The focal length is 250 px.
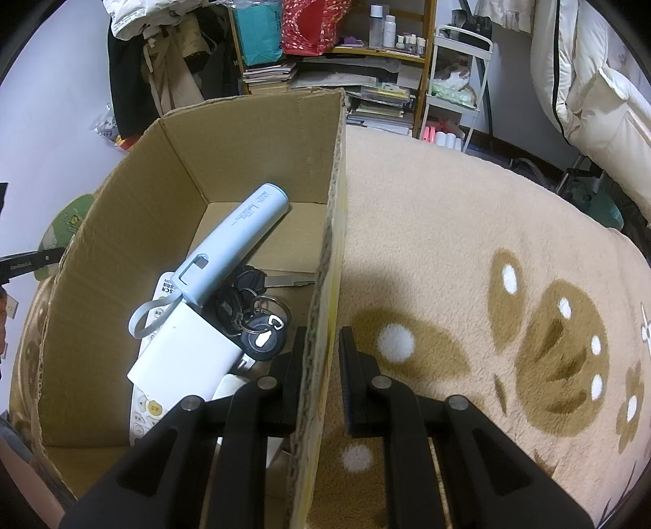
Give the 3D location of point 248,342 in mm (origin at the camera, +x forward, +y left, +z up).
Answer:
(159, 52, -49)

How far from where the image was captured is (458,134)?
83.1 cm

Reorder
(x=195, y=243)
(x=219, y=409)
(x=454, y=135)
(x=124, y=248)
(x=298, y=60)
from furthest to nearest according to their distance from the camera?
(x=454, y=135) → (x=298, y=60) → (x=195, y=243) → (x=124, y=248) → (x=219, y=409)

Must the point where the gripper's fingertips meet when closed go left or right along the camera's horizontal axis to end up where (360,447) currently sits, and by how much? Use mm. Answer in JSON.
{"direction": "right", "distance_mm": 21}

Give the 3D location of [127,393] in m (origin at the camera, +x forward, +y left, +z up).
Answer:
(0.127, 0.149, -0.093)

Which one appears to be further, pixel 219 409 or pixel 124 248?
pixel 124 248

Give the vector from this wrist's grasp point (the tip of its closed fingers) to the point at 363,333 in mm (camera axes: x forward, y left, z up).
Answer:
(41, -25, -8)

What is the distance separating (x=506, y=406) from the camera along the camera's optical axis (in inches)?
5.23

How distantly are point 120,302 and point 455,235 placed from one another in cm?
27.6

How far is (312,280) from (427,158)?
216 mm

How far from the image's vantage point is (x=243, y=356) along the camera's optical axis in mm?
157

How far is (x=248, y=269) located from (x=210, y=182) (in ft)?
0.306

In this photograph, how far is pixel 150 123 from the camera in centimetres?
69.7

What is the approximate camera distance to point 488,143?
935 mm

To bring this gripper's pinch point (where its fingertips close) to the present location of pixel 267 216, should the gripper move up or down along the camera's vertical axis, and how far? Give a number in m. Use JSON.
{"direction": "up", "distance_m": 0.077}

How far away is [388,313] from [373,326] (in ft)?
0.049

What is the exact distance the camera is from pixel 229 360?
5.39 inches

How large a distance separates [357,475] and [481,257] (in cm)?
20.2

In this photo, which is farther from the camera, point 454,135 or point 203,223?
point 454,135

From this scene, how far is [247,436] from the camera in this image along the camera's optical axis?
0.175 ft

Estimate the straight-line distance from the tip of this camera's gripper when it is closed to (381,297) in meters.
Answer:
0.068

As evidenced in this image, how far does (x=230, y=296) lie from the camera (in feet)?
0.551

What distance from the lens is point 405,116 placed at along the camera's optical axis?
818 mm

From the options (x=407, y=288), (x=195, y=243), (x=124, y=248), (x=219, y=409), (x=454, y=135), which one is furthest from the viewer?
(x=454, y=135)

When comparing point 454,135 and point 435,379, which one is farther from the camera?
point 454,135

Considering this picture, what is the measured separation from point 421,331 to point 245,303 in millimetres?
128

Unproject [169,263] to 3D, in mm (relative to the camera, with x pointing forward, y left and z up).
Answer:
(179, 130, 5)
